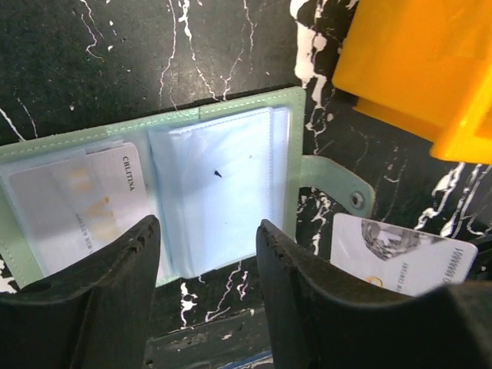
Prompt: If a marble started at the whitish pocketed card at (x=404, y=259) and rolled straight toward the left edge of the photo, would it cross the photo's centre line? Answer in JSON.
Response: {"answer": "yes"}

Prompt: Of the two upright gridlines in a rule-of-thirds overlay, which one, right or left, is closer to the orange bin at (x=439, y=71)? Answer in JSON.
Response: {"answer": "right"}

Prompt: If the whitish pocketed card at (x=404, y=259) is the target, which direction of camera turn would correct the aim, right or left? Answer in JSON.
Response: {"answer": "right"}

